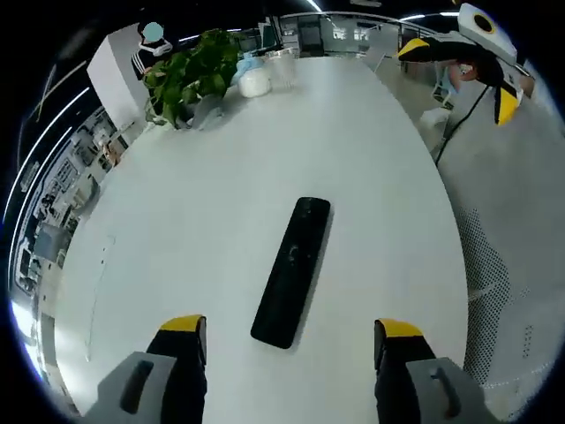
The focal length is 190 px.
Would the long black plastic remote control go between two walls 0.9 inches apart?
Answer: no
